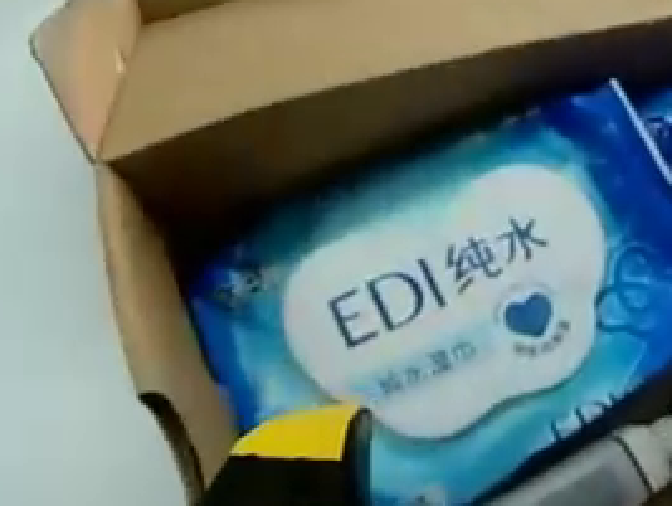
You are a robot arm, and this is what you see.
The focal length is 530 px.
Q: The spot at (393, 8) farther than the spot at (522, 300) by?
A: Along the optical axis, the spot at (393, 8) is offset behind the spot at (522, 300) by 34 mm.
Q: How far off is the spot at (167, 368) from whoever took this picture?
A: The camera depth at the spot at (167, 368) is 126 mm.
Q: Tell me the distance from the viewpoint to the spot at (612, 225).
A: From the look of it, the spot at (612, 225) is 161 mm from the camera.
Q: Not the pixel distance, the real one: how far is the spot at (617, 61) from the spot at (255, 313)?
A: The spot at (255, 313) lies at a distance from the spot at (617, 61) of about 159 mm.
